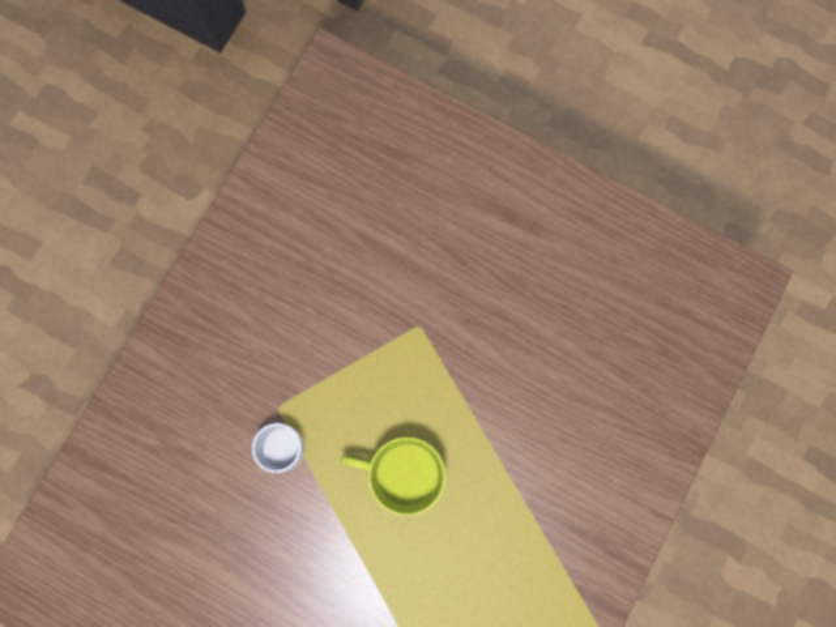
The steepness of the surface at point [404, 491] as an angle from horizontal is 0 deg.
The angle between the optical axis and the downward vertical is 10 deg.
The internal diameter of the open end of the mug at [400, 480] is 9.1 centimetres.
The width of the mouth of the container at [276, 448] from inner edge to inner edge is 5.7 centimetres.
